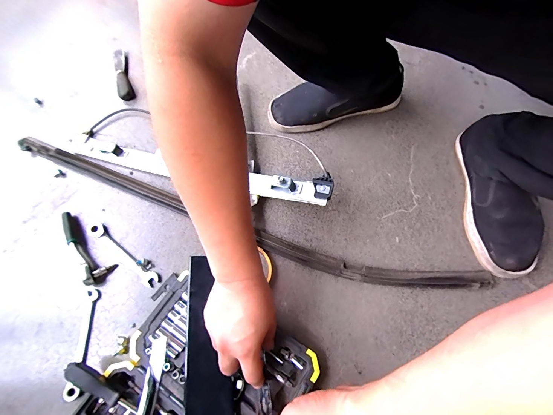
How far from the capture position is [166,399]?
14.75 inches

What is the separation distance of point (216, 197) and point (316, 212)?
267mm

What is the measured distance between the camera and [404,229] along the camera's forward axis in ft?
1.612

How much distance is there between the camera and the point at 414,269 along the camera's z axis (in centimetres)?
46.5

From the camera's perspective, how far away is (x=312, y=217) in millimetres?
508

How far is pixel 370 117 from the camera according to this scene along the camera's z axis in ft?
1.933

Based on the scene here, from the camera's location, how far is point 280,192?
487mm

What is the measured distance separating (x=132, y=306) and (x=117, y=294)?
35mm

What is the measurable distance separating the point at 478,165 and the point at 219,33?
43.7 centimetres

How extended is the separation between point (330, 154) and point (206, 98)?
14.29 inches

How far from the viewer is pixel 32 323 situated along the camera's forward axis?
1.441 feet

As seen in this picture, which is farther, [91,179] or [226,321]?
[91,179]

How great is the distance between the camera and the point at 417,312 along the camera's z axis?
43.9 centimetres

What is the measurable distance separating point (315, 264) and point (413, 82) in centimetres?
48.6

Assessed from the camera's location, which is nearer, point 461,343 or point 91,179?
point 461,343

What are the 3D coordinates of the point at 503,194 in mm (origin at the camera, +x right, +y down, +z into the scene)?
(362, -21, 433)

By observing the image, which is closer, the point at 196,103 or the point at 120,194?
the point at 196,103

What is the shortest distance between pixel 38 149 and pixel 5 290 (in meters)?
0.272

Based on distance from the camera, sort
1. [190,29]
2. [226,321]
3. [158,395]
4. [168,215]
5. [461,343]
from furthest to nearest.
[168,215] → [158,395] → [226,321] → [461,343] → [190,29]

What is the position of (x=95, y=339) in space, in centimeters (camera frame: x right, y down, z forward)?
(-28.5, 20.7, 42.8)

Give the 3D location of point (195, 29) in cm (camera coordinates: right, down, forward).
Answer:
(-6.2, -13.7, 20.9)

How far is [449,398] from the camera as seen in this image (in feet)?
0.701

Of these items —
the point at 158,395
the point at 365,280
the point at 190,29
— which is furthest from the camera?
the point at 365,280
